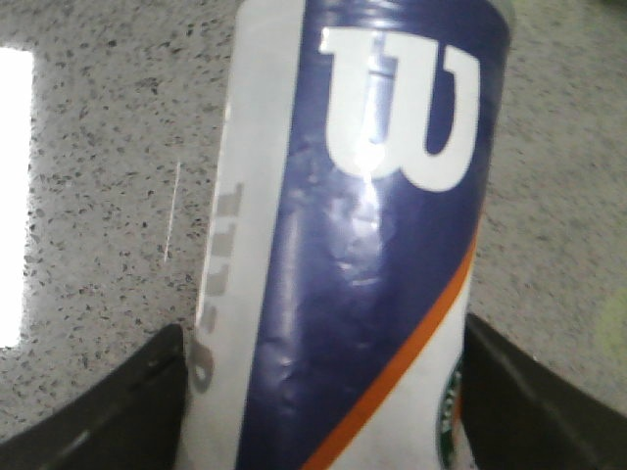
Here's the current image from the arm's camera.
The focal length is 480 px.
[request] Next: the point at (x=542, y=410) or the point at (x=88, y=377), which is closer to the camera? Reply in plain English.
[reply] It's the point at (x=542, y=410).
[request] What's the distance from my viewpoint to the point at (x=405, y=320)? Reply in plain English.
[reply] Depth: 3.3 in.
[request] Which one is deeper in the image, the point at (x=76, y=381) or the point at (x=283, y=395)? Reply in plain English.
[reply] Farther: the point at (x=76, y=381)
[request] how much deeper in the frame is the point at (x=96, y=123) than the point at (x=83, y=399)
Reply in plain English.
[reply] By about 4.6 in.
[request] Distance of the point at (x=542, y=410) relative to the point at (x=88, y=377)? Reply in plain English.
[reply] ~6.6 in
